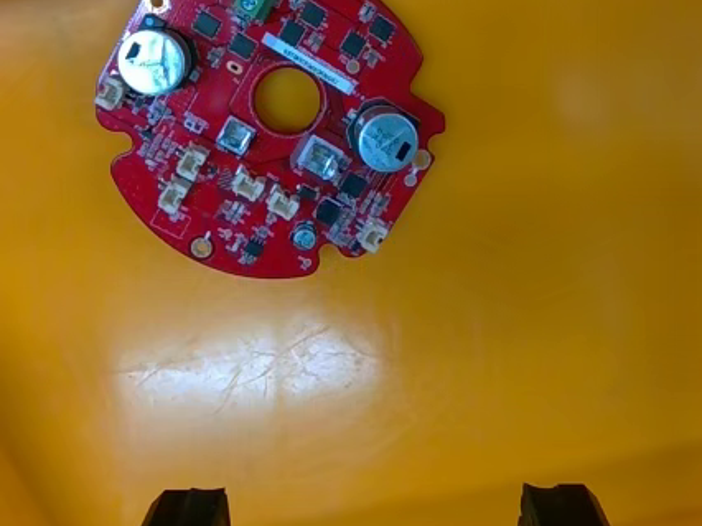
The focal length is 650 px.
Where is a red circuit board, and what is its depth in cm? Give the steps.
Pixel: (213, 223)
Edges: (127, 28), (404, 204)
Size in the image = √((404 − 127)² + (204 − 28)²) = 328 px
Actual size ≈ 9.0 cm
Depth = focal length × actual size / size in the image = 650 × 9.0 / 328 = 17.8 cm
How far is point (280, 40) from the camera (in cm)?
17.4
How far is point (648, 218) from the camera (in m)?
0.215
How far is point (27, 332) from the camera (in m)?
0.215
